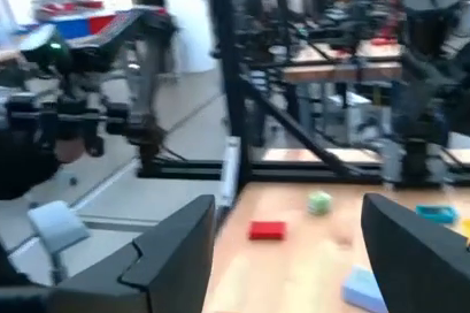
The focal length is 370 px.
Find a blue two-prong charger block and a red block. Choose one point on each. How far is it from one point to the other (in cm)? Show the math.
Blue two-prong charger block: at (445, 213), depth ≈ 62.4 cm
Red block: at (266, 230), depth ≈ 63.1 cm
Difference in the image plane ≈ 30.3 cm
Depth difference = 63.1 - 62.4 = 0.7 cm
Distance = √(difference in the image plane² + depth difference²) = √(30.3² + 0.7²) = 30.3 cm
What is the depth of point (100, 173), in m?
3.14
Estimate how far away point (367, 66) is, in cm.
192.5
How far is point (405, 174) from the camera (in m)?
0.75
